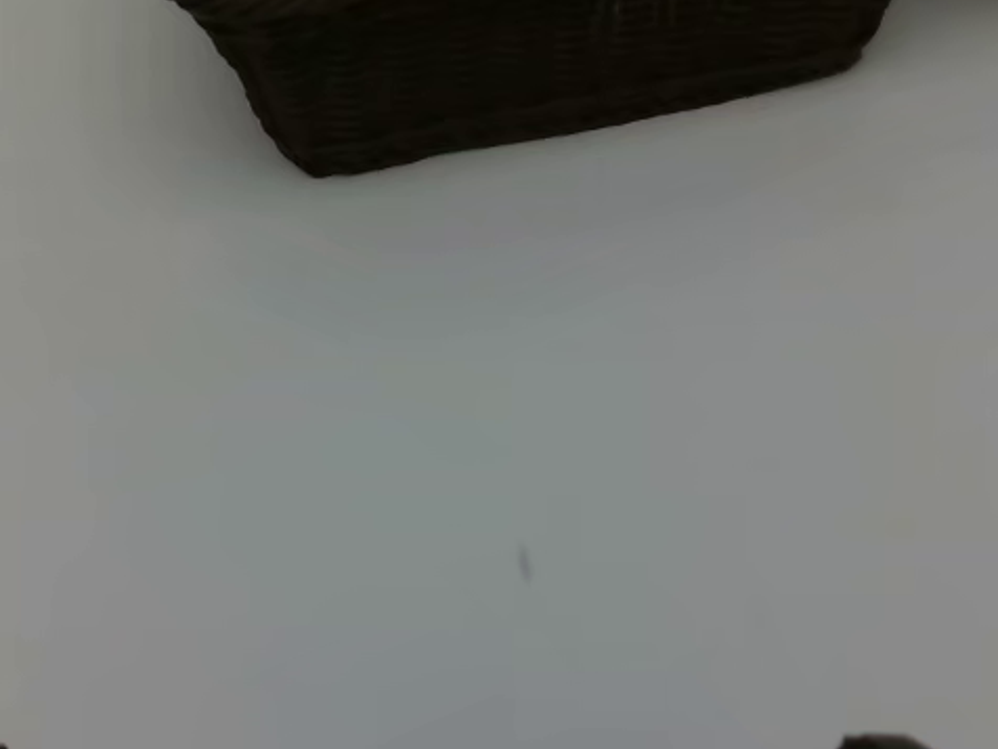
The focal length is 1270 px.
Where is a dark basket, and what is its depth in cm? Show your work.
Position in the image: (370, 61)
Opposite edges: (235, 67), (845, 67)
Span in the image = 845 − 235 = 610 px
Actual span ≈ 23.7 cm
Depth = focal length × actual span ÷ span in the image = 1270 × 23.7 ÷ 610 = 49.3 cm
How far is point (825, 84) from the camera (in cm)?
50.9
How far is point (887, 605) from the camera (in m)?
0.378
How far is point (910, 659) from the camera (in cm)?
36.8
